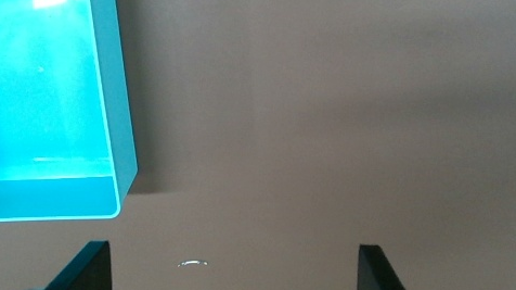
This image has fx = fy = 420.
Relative to the gripper's fingertips, the bin near (116, 105) is positioned 165 millimetres left, 36 millimetres up and 346 millimetres forward.
